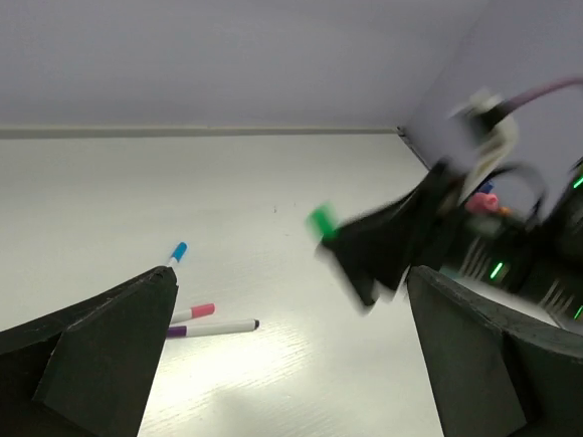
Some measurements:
Question: I'm checking: point (408,135) further than 100 inches from the camera?
Answer: No.

Question: I'm checking: point (215,355) further than 40 inches from the camera?
Answer: No.

Question: I'm checking: point (129,144) further than 30 inches from the camera?
Answer: No.

Question: I'm checking: point (303,251) further than 10 inches from the camera?
Answer: Yes.

